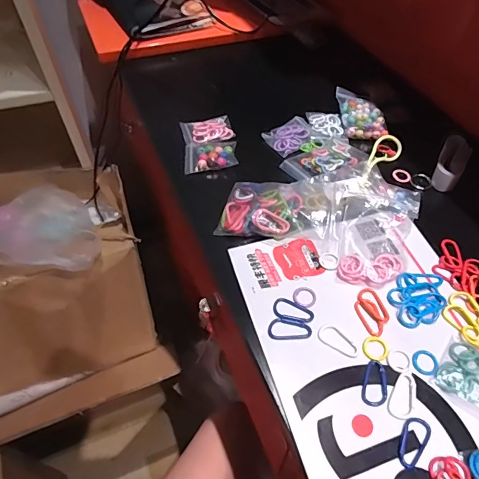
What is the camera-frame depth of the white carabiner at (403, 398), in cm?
38.0
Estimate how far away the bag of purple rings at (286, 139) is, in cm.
61.5
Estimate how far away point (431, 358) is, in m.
0.40
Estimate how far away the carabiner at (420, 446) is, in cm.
35.4
